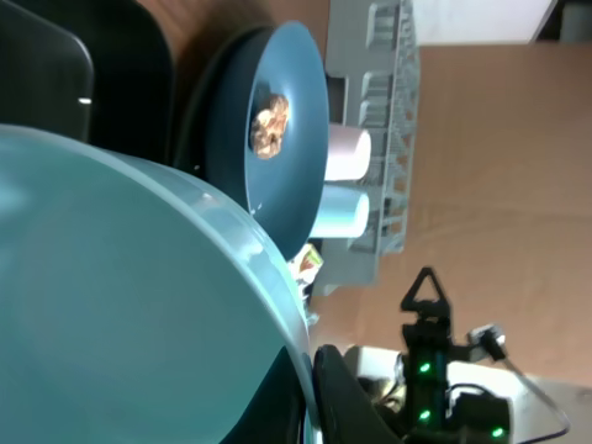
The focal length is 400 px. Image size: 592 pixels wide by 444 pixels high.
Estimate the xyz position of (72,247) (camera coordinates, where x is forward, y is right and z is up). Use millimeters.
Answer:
(125, -69, -8)

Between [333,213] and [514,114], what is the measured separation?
2.397 feet

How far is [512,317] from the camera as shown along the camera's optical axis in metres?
0.961

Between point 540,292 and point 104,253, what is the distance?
1.056 m

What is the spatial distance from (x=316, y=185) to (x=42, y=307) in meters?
0.333

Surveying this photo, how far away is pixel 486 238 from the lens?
0.981 meters

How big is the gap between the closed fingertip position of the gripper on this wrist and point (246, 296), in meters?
0.034

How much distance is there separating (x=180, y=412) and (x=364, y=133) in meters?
0.385

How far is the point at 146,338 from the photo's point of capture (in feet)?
0.431

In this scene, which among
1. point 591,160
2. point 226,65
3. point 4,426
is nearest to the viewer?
point 4,426

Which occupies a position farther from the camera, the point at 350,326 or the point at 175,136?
the point at 350,326

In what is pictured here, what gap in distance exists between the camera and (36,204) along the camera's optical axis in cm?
11.5

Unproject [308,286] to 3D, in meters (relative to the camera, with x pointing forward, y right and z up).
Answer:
(0.542, 0.018, -0.087)

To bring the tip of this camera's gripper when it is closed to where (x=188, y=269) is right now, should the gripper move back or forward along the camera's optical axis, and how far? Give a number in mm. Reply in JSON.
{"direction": "forward", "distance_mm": 29}

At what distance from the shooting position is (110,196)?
11.6 cm

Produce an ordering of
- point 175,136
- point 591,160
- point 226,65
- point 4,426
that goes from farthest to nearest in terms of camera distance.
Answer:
1. point 591,160
2. point 226,65
3. point 175,136
4. point 4,426

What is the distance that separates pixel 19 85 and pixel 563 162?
1.069m

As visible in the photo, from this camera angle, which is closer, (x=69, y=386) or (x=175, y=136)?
(x=69, y=386)

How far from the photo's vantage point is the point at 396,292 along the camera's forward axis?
105.7cm

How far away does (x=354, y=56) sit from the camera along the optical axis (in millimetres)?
556

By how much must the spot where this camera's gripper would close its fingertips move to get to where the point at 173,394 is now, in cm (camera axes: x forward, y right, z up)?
(3.9, -4.3, -2.3)

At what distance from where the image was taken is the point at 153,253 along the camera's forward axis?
0.406 feet

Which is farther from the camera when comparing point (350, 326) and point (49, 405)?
point (350, 326)

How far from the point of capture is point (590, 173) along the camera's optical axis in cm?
90.6

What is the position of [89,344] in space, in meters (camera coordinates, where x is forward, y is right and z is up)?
(0.134, -0.068, -0.041)

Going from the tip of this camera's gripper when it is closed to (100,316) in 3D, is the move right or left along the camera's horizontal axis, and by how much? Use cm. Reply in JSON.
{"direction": "left", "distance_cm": 6.6}

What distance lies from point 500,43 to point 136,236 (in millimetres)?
1105
